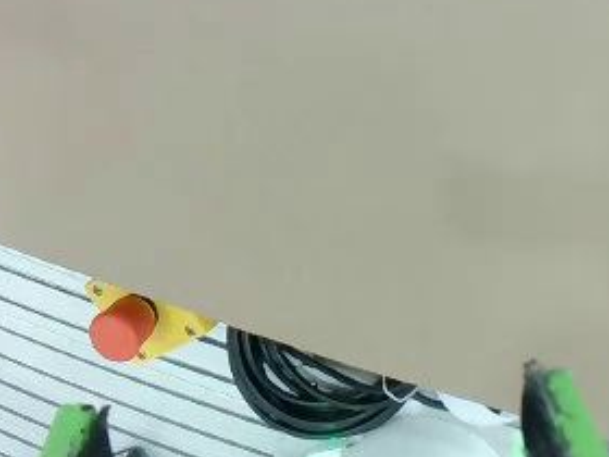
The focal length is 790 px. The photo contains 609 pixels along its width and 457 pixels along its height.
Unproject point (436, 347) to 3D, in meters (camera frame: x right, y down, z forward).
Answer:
(0.070, 0.064, 0.413)

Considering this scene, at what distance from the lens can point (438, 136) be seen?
37.3 centimetres

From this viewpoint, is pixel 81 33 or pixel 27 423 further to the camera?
pixel 27 423

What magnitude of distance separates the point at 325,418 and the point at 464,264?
0.225m

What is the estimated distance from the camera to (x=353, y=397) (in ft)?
1.871

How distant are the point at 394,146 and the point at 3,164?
23.0 cm

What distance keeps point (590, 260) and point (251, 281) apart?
0.589 ft

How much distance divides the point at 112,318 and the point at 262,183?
0.559ft

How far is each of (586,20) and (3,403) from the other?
2.000ft

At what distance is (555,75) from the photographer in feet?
1.144

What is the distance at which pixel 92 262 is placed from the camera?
1.470ft

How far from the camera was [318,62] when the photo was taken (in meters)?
0.374

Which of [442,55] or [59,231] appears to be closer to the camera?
[442,55]

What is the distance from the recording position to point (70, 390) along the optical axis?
668 mm

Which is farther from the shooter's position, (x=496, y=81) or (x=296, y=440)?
(x=296, y=440)

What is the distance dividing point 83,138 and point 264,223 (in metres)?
0.112

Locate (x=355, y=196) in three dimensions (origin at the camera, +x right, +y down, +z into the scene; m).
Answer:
(0.026, -0.016, 0.394)

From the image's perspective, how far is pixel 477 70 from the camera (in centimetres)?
35.7

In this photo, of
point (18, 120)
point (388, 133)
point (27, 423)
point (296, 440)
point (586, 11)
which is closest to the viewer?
point (586, 11)

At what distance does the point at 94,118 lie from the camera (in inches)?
16.31

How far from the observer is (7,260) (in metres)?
0.638

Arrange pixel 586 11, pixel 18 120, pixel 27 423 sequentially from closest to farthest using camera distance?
1. pixel 586 11
2. pixel 18 120
3. pixel 27 423

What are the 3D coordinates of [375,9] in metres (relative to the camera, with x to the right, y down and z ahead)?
(0.033, -0.103, 0.358)
